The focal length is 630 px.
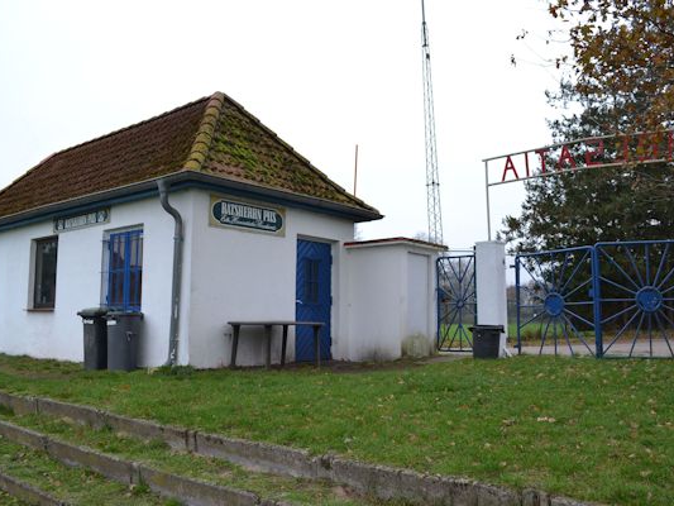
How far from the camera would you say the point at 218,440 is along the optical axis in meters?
5.76

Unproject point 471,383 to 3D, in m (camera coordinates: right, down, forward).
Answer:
(1.63, 1.59, 7.64)

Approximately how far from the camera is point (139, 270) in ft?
37.9

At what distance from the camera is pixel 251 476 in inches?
205

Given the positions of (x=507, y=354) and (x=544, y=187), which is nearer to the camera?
(x=507, y=354)

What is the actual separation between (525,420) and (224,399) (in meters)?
3.51

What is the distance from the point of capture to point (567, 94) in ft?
80.3

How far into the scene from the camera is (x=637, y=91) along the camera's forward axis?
8.11m

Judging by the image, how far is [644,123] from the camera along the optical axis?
7299 millimetres

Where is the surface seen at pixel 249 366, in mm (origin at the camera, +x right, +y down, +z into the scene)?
(-1540, 2000, 11200)

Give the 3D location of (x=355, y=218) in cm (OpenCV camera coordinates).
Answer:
(41, -76, 1372)

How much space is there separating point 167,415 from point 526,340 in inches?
612

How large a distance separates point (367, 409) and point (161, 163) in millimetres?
6913

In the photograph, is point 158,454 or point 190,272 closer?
point 158,454

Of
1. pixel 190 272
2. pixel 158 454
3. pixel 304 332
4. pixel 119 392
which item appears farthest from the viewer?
pixel 304 332

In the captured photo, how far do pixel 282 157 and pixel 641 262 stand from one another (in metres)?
13.7

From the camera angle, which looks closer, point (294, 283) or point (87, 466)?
point (87, 466)

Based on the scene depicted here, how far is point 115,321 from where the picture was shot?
1067 cm

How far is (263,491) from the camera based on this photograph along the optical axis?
4.73 metres

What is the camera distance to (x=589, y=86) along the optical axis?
7496mm

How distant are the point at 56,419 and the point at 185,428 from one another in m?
2.52

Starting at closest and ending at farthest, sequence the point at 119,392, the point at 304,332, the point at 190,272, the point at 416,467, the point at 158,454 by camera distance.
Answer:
the point at 416,467 < the point at 158,454 < the point at 119,392 < the point at 190,272 < the point at 304,332

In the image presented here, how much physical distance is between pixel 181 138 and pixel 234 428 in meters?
7.43
